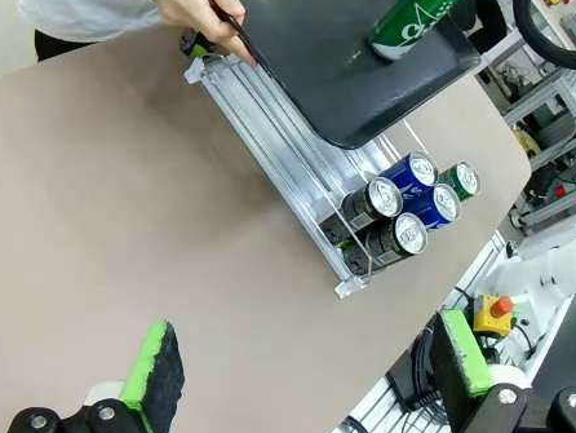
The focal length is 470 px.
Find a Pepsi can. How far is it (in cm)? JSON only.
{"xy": [435, 208], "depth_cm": 56.5}
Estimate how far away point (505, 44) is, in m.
1.932
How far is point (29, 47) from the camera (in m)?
1.511
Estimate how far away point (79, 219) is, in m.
0.497
